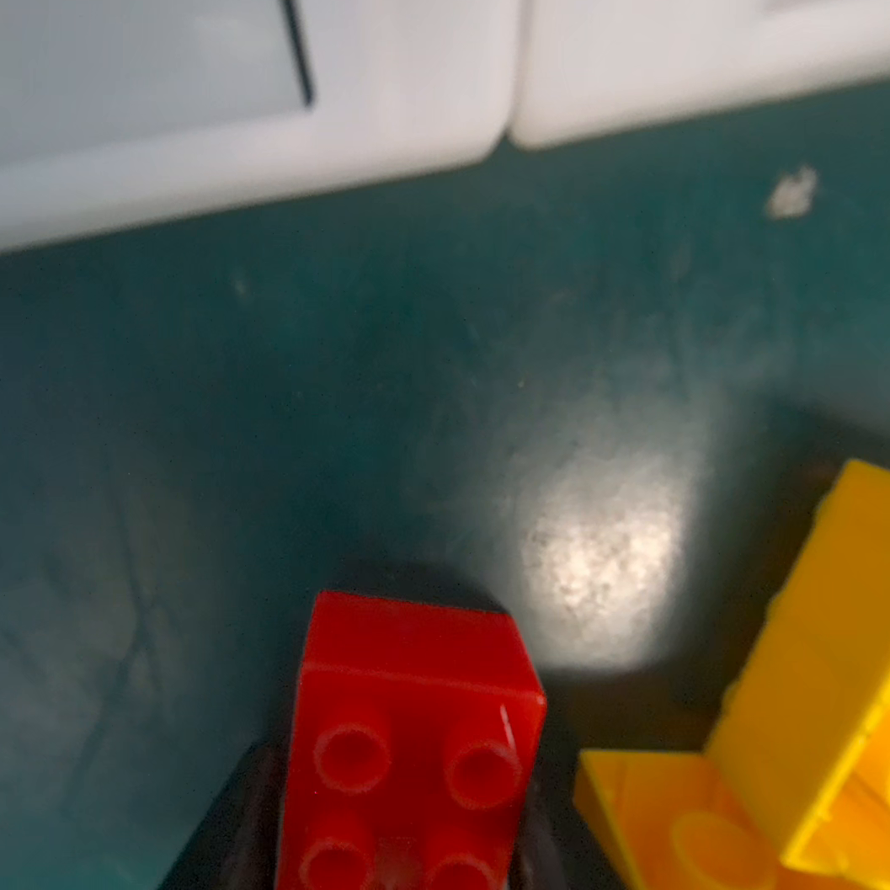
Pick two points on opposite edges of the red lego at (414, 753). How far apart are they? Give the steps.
Actual size ≈ 3.2 cm
Endpoints: (292, 739), (531, 768)
Size in the image = √((531 - 292)² + (768 - 739)²) = 241 px
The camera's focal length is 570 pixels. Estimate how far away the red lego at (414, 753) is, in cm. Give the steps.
Depth = focal length · actual size / size in the image = 570 · 3.2 / 241 = 7.6 cm
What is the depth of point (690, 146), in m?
0.074
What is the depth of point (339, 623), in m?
0.082
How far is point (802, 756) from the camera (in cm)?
7.7
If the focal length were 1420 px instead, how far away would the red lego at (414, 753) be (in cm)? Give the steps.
Depth = focal length · actual size / size in the image = 1420 · 3.2 / 241 = 18.9 cm
